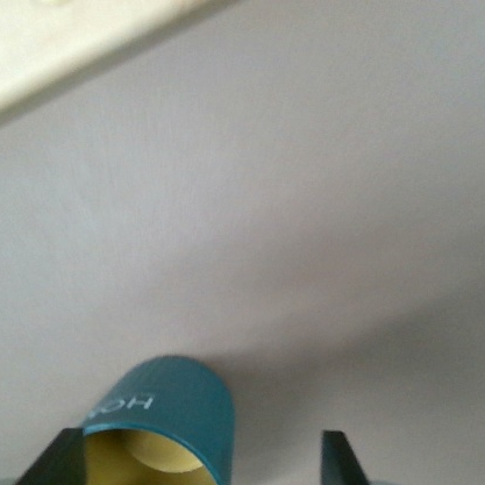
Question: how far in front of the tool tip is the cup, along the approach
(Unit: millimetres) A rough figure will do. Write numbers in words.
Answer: Fourteen millimetres

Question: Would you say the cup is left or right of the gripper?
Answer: Left

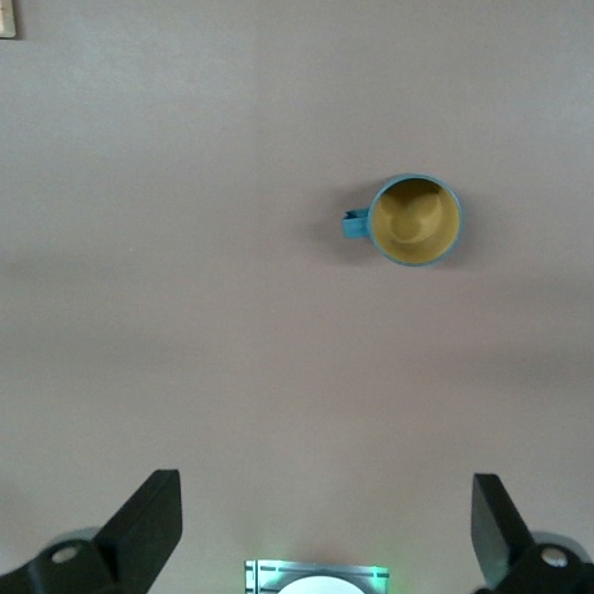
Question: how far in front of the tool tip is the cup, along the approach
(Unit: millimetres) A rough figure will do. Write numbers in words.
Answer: Three hundred eighty-two millimetres

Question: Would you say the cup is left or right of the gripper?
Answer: Right

